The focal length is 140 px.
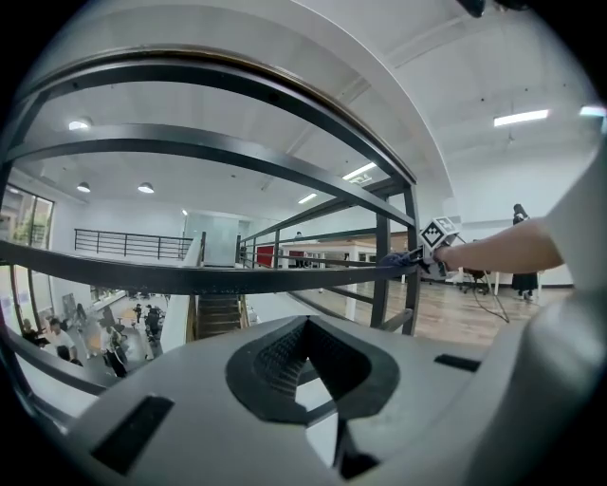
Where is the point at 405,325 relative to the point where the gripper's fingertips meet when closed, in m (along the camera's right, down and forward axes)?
(0.401, 0.281, 0.371)

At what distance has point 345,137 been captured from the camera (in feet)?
1.038

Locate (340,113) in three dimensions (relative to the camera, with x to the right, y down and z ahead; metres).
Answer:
(0.083, -0.323, 0.273)

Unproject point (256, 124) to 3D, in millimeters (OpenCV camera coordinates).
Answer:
(-1276, -3039, 2879)

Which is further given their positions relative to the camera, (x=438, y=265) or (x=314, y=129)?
(x=314, y=129)

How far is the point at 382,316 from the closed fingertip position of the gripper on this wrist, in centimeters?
68.7

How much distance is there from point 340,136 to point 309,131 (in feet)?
11.827

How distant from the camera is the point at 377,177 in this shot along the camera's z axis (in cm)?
433.0

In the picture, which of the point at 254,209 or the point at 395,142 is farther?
the point at 254,209

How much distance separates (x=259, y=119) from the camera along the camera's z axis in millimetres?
2699

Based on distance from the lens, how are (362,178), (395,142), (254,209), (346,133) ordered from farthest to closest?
(254,209) > (362,178) > (395,142) > (346,133)

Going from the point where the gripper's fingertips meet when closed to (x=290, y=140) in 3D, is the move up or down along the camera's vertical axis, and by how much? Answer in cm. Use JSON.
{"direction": "up", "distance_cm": 295.8}

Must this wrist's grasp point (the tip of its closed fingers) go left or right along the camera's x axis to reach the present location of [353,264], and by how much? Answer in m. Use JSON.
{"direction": "right", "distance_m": 0.253}

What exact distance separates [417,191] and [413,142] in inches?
57.49

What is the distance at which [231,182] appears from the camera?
555.1 centimetres

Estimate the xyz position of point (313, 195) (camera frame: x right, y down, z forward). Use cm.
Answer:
(25.4, -200.3, 555.8)

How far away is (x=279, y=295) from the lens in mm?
1786

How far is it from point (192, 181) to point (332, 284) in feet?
23.019

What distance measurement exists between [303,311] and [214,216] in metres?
7.676

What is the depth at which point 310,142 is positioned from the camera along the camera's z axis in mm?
3338

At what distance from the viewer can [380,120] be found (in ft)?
7.405

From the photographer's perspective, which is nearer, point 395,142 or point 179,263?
point 395,142

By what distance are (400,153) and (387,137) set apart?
2.211 feet

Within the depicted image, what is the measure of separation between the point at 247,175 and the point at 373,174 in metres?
4.774

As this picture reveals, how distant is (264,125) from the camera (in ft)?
9.581

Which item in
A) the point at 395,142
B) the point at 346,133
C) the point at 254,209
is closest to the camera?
the point at 346,133

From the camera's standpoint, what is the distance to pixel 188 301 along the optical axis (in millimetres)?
2835
